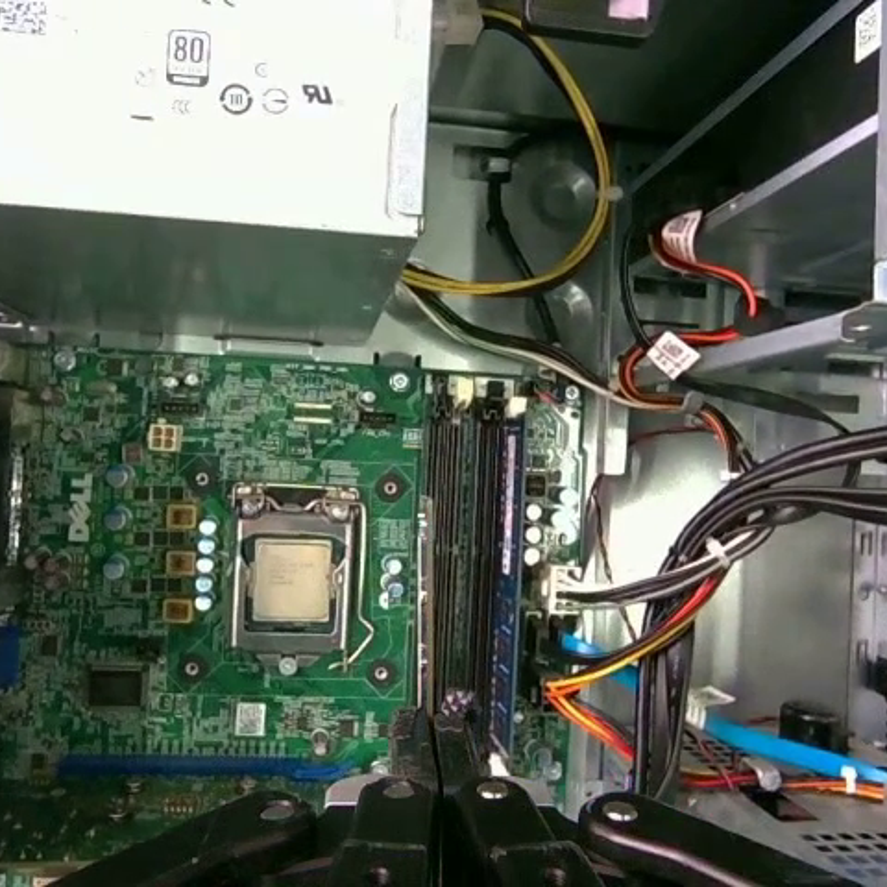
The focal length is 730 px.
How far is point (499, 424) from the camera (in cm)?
29.4
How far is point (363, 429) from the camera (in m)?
0.298
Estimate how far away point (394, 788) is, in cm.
11.2
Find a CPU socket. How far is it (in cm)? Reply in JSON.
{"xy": [300, 534], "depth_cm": 28.9}
